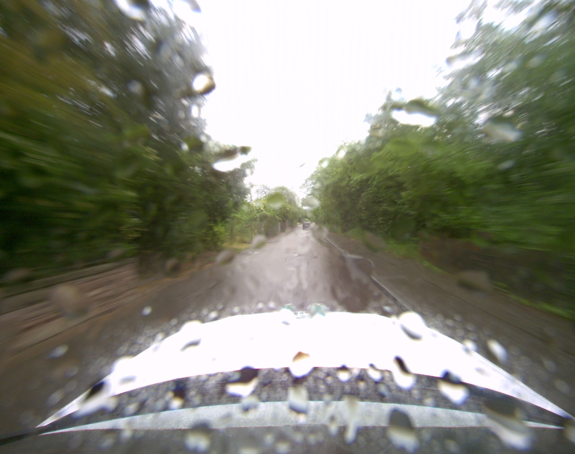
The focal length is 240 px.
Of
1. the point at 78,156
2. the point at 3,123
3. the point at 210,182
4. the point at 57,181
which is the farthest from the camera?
the point at 210,182

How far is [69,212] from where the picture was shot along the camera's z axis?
3.62 m

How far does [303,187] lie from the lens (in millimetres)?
33609

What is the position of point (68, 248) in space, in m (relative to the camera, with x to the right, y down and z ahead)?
(-3.13, 0.30, 3.67)

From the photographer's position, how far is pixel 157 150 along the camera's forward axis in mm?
5400

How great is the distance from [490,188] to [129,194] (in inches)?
300

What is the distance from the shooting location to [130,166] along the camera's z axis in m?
4.57

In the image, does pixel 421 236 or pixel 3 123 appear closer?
pixel 3 123

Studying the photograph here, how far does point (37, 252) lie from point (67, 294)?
0.66m

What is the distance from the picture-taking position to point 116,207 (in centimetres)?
442

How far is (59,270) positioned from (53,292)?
34cm

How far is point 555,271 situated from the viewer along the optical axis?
313 centimetres

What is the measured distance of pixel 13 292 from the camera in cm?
295

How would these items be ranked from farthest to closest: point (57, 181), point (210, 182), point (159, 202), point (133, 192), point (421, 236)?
point (210, 182)
point (421, 236)
point (159, 202)
point (133, 192)
point (57, 181)

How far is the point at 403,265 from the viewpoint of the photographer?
679 centimetres

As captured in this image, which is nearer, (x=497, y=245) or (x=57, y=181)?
(x=57, y=181)

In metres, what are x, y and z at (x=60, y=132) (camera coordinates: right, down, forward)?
(-2.68, -1.12, 3.00)

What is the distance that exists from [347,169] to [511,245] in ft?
37.4

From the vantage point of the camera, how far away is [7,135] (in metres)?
2.55

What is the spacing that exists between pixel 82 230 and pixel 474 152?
833 centimetres

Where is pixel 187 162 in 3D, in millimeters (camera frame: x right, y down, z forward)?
(-3526, -2263, 8719)

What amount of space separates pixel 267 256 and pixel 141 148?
6.89 metres
